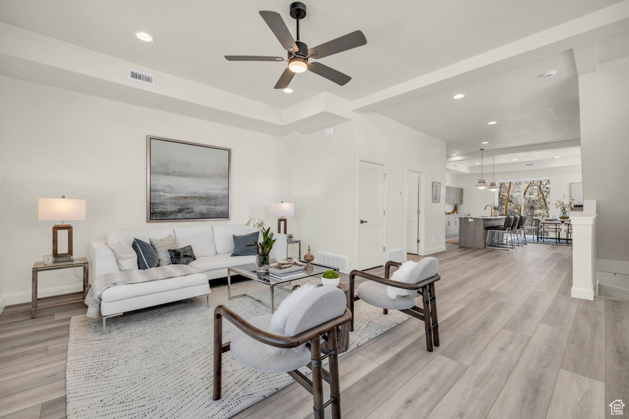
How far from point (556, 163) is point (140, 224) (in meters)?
12.7

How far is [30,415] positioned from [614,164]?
20.9 feet

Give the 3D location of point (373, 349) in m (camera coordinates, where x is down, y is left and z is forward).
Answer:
(1.18, -0.49, 2.31)

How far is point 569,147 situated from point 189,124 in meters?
9.90

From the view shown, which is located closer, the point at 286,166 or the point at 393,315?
the point at 393,315

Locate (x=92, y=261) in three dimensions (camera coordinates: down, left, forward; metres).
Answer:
(0.61, 2.63, 3.23)

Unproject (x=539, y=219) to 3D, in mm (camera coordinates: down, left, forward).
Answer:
(346, -8186, 9938)

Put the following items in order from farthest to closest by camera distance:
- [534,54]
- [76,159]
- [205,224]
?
[205,224] → [76,159] → [534,54]

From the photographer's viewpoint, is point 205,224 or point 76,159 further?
point 205,224

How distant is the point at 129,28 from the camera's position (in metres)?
2.76

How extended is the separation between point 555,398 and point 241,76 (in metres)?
4.38

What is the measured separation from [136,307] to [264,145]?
145 inches

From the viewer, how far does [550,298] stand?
350 cm

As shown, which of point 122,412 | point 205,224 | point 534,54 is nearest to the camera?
point 122,412

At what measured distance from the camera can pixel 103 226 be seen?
149 inches

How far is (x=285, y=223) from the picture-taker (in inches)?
210

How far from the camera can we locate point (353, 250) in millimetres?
4742

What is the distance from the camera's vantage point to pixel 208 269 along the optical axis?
3.82 m

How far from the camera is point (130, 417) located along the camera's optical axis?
5.09 feet

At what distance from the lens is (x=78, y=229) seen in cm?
360

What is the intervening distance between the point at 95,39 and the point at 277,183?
3463 mm

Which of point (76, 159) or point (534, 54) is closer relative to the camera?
point (534, 54)

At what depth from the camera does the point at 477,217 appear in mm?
7656
